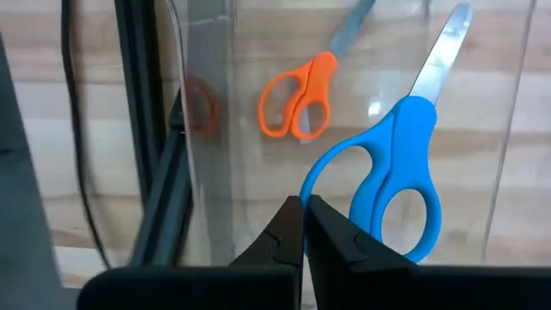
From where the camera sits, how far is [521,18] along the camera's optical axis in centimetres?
19.3

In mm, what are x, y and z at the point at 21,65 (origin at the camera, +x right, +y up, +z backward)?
(-220, 79, -238)

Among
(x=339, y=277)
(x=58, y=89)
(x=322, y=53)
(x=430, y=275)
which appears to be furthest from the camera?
(x=58, y=89)

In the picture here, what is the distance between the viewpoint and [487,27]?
196 millimetres

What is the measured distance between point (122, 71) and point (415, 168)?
23.2cm

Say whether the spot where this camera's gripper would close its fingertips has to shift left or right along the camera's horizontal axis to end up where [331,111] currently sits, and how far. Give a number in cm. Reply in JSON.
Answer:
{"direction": "right", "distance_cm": 3.3}

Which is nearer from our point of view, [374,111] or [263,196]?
[374,111]

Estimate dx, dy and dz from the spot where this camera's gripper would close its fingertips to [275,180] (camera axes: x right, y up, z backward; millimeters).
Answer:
(-13, -1, -137)

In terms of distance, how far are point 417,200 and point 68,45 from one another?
32.1 cm

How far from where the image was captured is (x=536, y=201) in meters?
0.229

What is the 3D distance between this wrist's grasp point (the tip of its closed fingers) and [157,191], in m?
0.091

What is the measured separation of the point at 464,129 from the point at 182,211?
21.8cm

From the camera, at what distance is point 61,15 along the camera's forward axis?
22.0cm

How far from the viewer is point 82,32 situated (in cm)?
22.5

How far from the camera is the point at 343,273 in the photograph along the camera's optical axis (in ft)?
0.198

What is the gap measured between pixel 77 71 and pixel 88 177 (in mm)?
96

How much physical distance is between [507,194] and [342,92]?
0.163 m

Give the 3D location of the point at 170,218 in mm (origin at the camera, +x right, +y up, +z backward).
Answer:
(-59, -33, -152)

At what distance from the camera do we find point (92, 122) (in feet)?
0.805

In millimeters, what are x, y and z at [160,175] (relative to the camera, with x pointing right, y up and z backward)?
(-67, -10, -160)

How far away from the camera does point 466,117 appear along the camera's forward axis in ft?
0.711

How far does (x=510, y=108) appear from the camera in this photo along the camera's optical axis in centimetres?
21.1

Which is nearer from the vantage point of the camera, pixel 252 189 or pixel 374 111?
pixel 374 111

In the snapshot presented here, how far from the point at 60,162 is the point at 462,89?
0.353 metres

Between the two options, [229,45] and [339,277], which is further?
[229,45]

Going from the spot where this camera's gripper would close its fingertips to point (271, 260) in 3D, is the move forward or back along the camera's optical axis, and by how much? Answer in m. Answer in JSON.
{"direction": "back", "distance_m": 0.050}

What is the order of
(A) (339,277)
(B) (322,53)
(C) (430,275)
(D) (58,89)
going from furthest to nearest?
(D) (58,89) → (B) (322,53) → (A) (339,277) → (C) (430,275)
